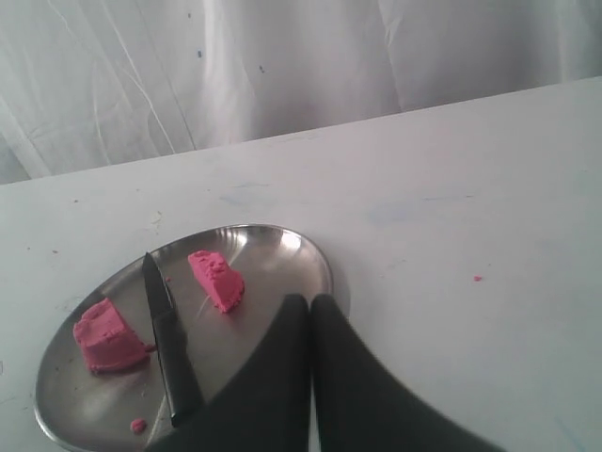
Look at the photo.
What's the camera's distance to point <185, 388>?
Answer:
0.318 meters
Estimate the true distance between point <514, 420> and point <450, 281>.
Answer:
0.128 meters
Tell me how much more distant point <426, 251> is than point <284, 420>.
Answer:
0.356 meters
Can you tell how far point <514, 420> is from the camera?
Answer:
0.270 meters
